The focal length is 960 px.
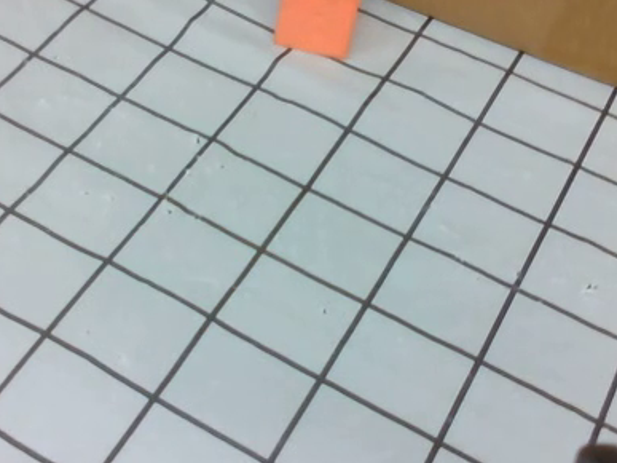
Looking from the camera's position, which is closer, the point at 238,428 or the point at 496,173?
the point at 238,428

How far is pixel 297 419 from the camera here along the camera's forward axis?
0.341 m

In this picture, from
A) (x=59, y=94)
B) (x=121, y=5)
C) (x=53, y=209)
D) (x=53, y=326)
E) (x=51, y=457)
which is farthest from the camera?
(x=121, y=5)

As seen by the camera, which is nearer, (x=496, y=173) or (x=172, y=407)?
(x=172, y=407)

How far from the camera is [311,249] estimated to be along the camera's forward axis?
0.389 m

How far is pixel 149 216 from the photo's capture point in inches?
15.28

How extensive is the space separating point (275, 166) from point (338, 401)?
0.114m

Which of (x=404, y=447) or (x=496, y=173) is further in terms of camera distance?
(x=496, y=173)

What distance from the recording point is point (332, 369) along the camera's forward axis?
35.5 centimetres

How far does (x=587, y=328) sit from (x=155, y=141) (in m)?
0.192

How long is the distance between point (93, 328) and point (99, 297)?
0.54 inches

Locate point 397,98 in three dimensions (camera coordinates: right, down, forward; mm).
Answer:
(41, -61, 448)

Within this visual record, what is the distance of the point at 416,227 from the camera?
15.84 inches

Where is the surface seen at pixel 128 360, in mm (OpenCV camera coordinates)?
(-65, 47, 346)

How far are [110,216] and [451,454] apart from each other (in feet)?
0.528

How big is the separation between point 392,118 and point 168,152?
0.103 metres

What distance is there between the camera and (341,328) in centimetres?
36.7

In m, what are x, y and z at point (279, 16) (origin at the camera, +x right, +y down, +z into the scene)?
(-0.013, -0.099, 0.450)

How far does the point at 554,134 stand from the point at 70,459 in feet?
0.846

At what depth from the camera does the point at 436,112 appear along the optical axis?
44.5 centimetres

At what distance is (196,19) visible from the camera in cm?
46.5

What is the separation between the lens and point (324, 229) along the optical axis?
0.396 metres

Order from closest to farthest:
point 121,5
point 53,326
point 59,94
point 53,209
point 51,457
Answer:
point 51,457, point 53,326, point 53,209, point 59,94, point 121,5
